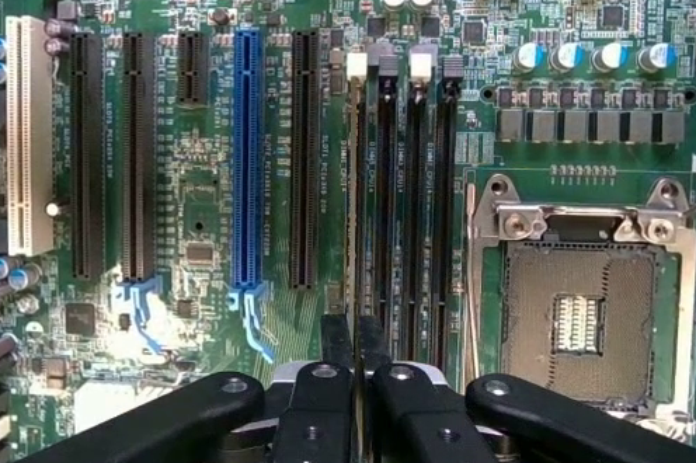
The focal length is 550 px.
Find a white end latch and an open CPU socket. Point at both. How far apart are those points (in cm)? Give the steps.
White end latch: at (358, 68), depth: about 17.9 cm
Open CPU socket: at (583, 317), depth: about 18.9 cm
Offset in the image plane: about 11.5 cm
Depth offset = 18.9 - 17.9 = 1.0 cm
Distance = sqrt(offset in the image plane^2 + depth offset^2) = sqrt(11.5^2 + 1.0^2) = 11.5 cm
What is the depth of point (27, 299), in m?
0.210
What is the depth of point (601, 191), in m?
0.187
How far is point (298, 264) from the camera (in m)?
0.193
